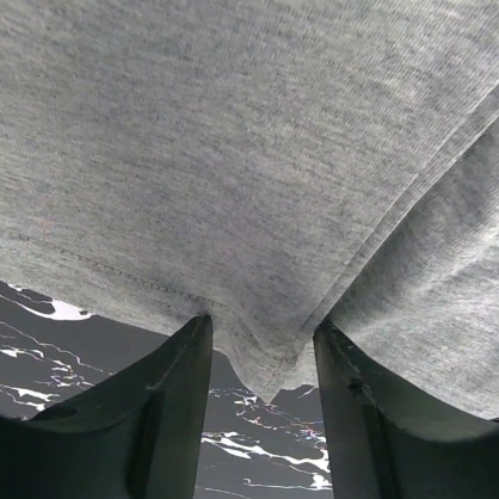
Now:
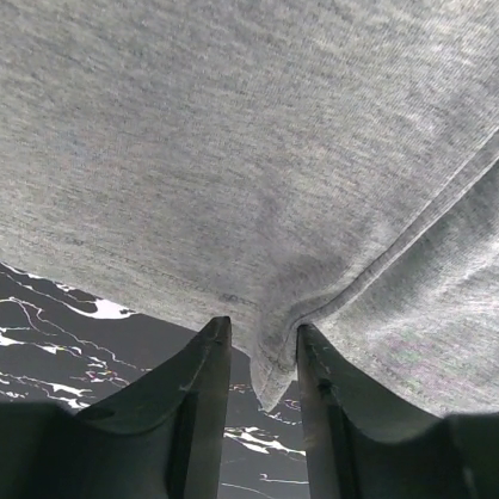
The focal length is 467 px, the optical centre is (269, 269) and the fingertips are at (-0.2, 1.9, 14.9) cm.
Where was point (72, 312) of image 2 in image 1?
[28, 313]
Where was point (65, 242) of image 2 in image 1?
[8, 238]
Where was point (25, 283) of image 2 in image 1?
out of view
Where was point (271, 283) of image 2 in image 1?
[240, 285]
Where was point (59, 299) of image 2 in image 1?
[12, 299]
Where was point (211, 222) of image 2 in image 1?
[169, 214]
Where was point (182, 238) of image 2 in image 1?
[138, 232]
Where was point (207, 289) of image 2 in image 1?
[170, 289]
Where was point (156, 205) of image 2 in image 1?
[106, 195]
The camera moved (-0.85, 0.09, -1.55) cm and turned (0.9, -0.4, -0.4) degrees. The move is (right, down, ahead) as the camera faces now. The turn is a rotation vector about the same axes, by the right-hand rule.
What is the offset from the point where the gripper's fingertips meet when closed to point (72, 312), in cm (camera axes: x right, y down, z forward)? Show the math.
Match in image 1: (28, 313)
Lens distortion: small
With the camera's turn undone = (28, 313) rotated by (-0.9, 0.4, 0.4) degrees = (31, 319)
Disparity in x = 31 - 72 = -41 px
Pixels from centre = 31 - 269 = -238 px
Depth = (focal length · move right - pixels from centre · move ahead) / disparity = (467 · (-0.85) - (-238) · (-1.55)) / (-41) = (-396.95 - 368.9) / (-41) = -765.85 / (-41) = 18.7 cm
Right of the camera = (x - centre x) · depth / focal length = (72 - 269) · 18.7 / 467 = -7.9 cm
Down from the camera = (y - centre y) · depth / focal length = (312 - 269) · 18.7 / 467 = 1.7 cm
Offset = (right, down, depth) - fingertips = (-7.9, 1.7, 18.7) - (-0.2, 1.9, 14.9) = (-7.7, -0.2, 3.8) cm
Between the fingers? no
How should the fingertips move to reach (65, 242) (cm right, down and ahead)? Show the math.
Match in image 1: (8, 238)
Lens distortion: small
With the camera's turn undone = (8, 238) rotated by (-0.9, 0.4, 0.4) degrees = (13, 244)
Disparity in x = 13 - 65 = -52 px
Pixels from centre = 13 - 269 = -256 px
Depth = (focal length · move right - pixels from centre · move ahead) / disparity = (467 · (-0.85) - (-256) · (-1.55)) / (-52) = (-396.95 - 396.8) / (-52) = -793.75 / (-52) = 15.3 cm
Right of the camera = (x - centre x) · depth / focal length = (65 - 269) · 15.3 / 467 = -6.7 cm
Down from the camera = (y - centre y) · depth / focal length = (242 - 269) · 15.3 / 467 = -0.9 cm
Offset = (right, down, depth) - fingertips = (-6.7, -0.9, 15.3) - (-0.2, 1.9, 14.9) = (-6.5, -2.8, 0.4) cm
Between the fingers? no
